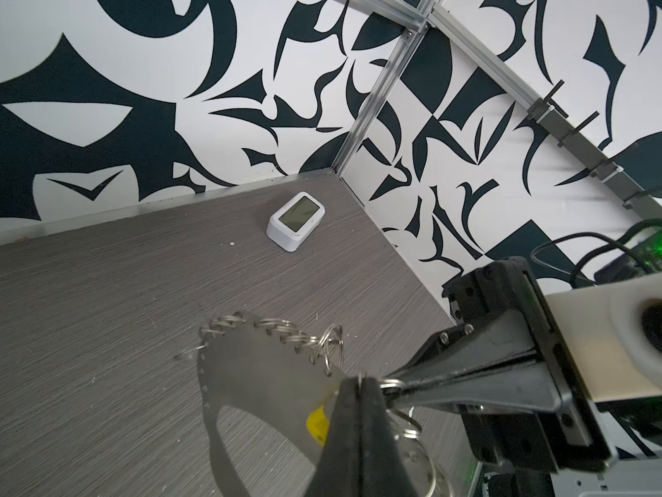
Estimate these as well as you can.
- point (483,311) range from camera: 16.6 cm
- real distance point (369,238) to point (407,80): 39.3 cm
- farther target (point (343,225), point (540,211)): point (343,225)
